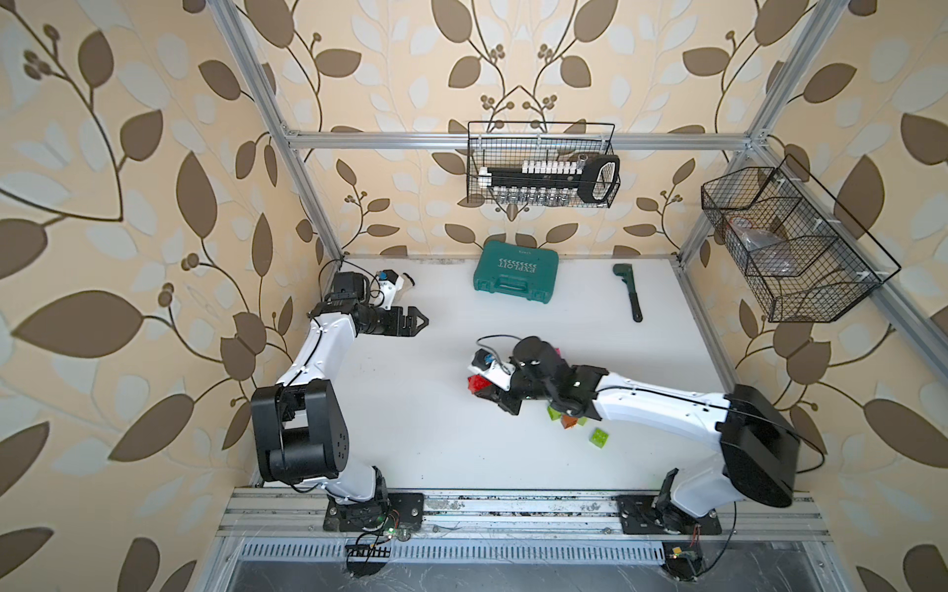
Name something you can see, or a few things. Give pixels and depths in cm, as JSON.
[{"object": "green plastic tool case", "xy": [520, 270], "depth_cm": 112.9}]
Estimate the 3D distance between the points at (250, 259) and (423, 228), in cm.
49.7
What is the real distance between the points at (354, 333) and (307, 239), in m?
0.610
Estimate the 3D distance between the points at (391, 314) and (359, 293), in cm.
8.9
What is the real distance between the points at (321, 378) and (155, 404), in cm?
36.1
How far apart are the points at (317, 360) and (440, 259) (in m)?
0.751
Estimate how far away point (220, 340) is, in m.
0.743
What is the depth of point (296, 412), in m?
0.485
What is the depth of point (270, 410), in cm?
44.4
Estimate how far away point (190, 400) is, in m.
0.671
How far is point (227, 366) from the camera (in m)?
0.755
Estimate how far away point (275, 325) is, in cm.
93.2
